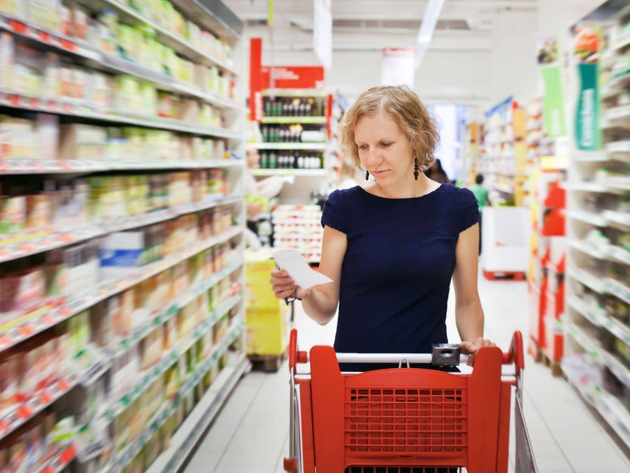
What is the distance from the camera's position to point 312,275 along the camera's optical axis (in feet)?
5.55

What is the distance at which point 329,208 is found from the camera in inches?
82.2

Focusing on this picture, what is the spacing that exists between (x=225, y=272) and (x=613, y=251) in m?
2.65

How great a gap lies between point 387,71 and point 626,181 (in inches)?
343

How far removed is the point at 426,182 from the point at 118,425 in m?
1.96

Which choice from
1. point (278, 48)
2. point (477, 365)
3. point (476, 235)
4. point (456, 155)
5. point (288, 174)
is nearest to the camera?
point (477, 365)

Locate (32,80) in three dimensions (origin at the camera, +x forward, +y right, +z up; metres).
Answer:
(2.35, -0.97, 0.53)

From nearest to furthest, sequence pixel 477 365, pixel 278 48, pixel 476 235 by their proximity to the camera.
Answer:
pixel 477 365, pixel 476 235, pixel 278 48

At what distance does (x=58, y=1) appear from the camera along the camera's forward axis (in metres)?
2.48

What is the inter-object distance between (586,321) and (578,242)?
2.16ft

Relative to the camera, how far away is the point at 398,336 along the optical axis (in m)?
2.00

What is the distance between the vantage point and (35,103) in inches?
88.8

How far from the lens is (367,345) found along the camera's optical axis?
2024 mm

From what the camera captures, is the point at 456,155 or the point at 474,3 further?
the point at 456,155

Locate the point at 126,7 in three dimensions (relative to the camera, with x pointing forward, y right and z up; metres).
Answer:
(3.11, -0.86, 1.04)

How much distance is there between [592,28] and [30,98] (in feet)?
13.6

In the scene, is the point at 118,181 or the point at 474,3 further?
the point at 474,3

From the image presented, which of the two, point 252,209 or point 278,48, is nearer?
point 252,209

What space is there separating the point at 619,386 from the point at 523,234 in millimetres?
5972

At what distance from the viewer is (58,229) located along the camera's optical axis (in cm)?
252

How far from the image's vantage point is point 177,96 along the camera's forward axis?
437cm

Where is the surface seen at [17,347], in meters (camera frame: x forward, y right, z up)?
(2.39, -1.04, -0.39)

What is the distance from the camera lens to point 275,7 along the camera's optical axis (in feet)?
45.6
